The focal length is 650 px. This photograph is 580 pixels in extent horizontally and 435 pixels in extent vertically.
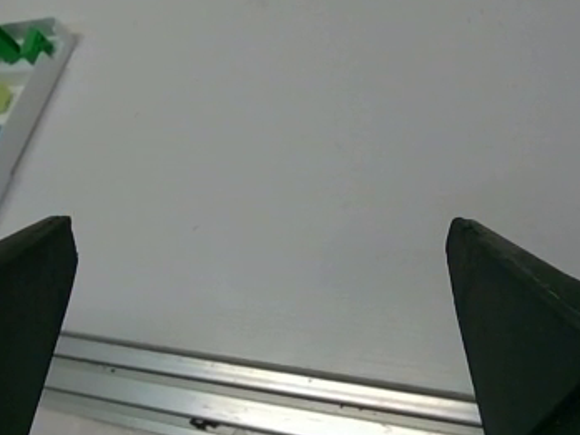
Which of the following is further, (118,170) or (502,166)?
(118,170)

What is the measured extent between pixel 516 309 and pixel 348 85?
516mm

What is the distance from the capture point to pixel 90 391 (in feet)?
1.907

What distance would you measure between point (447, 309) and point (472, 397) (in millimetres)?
62

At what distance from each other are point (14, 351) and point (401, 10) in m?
0.568

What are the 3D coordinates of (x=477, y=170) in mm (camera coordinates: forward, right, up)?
(514, 148, 38)

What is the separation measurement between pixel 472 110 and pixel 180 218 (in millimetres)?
283

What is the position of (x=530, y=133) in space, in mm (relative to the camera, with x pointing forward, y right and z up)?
(509, 189, 66)

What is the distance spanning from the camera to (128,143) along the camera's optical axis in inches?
27.27

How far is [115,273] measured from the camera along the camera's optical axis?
0.622 metres

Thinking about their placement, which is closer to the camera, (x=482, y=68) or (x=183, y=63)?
(x=482, y=68)

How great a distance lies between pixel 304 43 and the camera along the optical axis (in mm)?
650

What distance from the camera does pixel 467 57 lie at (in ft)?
1.849

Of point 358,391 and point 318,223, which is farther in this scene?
point 318,223

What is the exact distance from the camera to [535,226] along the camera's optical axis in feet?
1.564

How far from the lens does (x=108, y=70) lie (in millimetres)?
762

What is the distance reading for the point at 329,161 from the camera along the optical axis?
0.575 metres

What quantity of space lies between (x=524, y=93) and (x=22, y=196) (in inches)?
21.05

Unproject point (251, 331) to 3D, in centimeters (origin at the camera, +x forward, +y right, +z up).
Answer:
(53.7, -3.1, -9.0)

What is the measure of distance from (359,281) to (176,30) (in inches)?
15.64

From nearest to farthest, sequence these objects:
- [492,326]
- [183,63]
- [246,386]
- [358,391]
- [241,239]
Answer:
[492,326]
[358,391]
[246,386]
[241,239]
[183,63]

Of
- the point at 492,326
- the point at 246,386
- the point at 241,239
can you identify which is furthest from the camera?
the point at 241,239

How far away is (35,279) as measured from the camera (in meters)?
0.128
